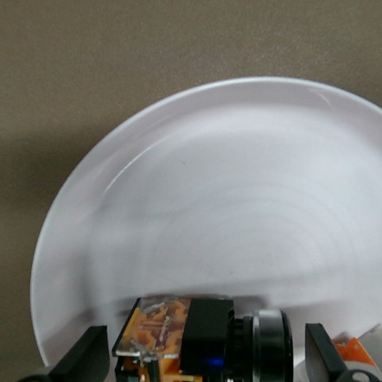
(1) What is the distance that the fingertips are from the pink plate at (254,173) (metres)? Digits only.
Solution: 0.081
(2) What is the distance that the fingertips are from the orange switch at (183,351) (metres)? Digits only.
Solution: 0.042
